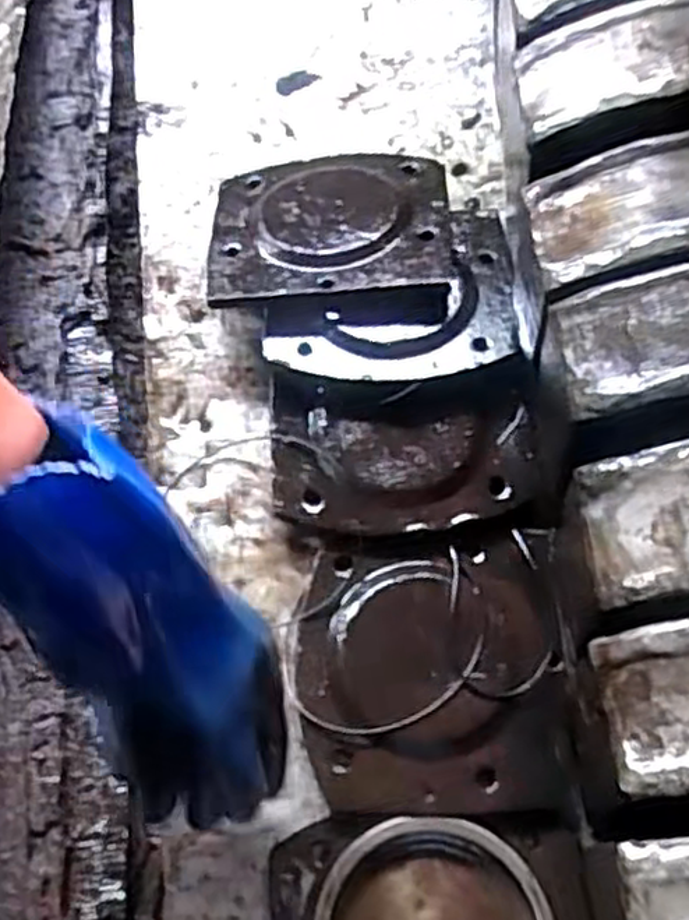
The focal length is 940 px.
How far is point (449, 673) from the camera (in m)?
0.505
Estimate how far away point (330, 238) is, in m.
0.623
